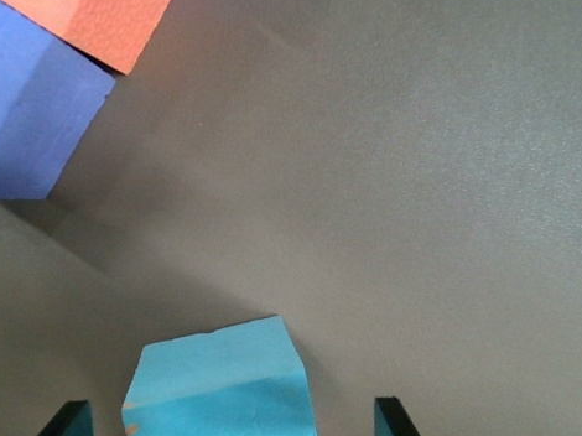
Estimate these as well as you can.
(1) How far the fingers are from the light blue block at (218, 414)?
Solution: 10mm.
